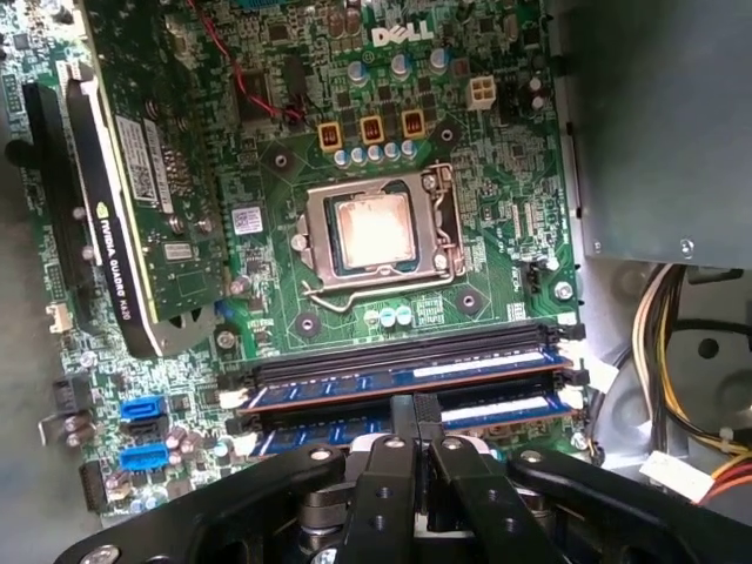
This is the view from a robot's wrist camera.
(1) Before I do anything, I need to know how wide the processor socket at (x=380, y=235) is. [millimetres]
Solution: 52 mm.
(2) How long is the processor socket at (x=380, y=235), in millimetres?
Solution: 72 mm.
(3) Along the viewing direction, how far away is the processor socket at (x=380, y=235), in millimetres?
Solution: 206 mm.
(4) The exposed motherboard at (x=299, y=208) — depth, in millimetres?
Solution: 210 mm.
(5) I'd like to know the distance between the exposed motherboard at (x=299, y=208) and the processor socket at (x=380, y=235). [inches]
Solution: 1.5 in.
